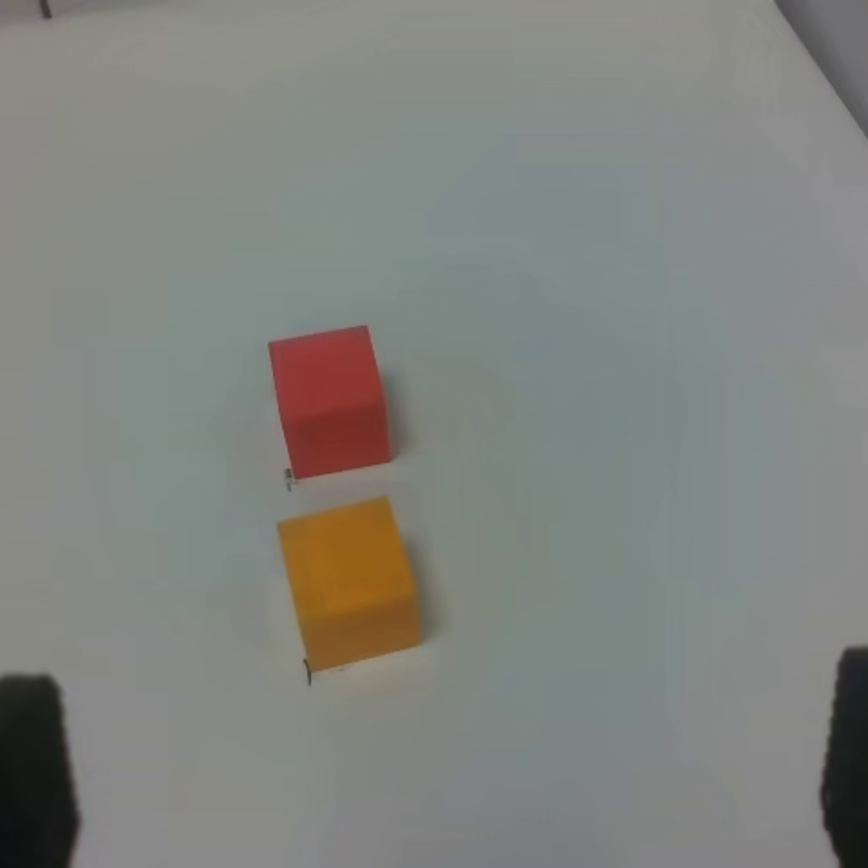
Which way must you shift to be aligned with the red block: left or right?
A) left B) right

A

Would the orange cube at [349, 574] remain out ahead of the end effector after it moves 4.3 in forward?
A) Yes B) No

A

Is the red block still farther away than 17 in along the line the tool tip is pointing?
A) No B) Yes

A

How far do the fingertips need to slide left or right to match up with the orange cube at [349, 574]? Use inches.

left 0.5 in

